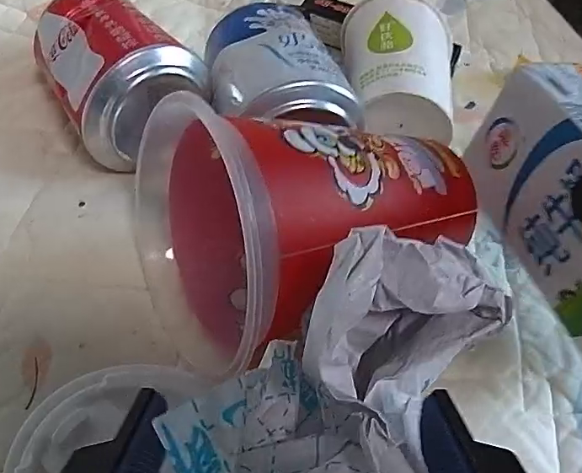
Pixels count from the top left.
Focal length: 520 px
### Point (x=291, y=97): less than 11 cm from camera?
No.

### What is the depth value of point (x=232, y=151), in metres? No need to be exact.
0.14

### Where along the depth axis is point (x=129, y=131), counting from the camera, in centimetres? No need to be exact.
21

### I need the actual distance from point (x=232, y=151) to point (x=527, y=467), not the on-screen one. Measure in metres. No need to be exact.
0.16

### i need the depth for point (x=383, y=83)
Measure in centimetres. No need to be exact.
24

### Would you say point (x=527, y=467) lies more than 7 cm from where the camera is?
Yes.

